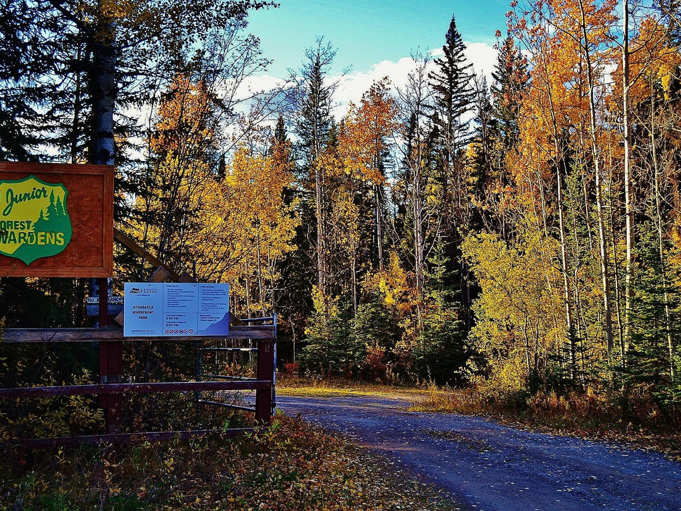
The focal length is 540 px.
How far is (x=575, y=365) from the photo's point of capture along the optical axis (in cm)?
1452

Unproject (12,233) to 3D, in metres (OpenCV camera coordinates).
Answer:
(-4.70, -0.31, 7.81)

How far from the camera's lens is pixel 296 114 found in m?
33.1

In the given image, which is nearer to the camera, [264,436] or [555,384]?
[264,436]

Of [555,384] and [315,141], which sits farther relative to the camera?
[315,141]

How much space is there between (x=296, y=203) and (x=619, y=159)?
1798 centimetres

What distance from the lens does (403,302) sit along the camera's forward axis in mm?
28967

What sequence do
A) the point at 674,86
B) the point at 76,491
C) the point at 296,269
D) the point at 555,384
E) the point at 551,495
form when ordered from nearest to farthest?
the point at 76,491 → the point at 551,495 → the point at 555,384 → the point at 674,86 → the point at 296,269

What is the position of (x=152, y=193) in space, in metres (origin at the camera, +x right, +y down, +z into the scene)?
(-3.62, -1.20, 10.49)

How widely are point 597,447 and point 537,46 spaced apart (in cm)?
1228

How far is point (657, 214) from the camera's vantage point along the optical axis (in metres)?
14.8

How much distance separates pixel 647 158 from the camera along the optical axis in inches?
806

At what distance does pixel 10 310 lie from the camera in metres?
7.76

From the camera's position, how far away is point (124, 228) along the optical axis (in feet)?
45.3

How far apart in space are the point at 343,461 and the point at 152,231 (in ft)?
26.2

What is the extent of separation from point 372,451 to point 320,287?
20097 millimetres

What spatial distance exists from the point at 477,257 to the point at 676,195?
251 inches

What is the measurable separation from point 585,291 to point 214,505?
1530 cm

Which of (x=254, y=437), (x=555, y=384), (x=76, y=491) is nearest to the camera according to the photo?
(x=76, y=491)

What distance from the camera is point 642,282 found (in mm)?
13371

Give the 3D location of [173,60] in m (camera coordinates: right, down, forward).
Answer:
(-3.03, -3.54, 9.87)

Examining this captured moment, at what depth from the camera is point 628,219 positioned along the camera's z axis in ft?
44.9

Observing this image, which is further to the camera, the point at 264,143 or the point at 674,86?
the point at 264,143
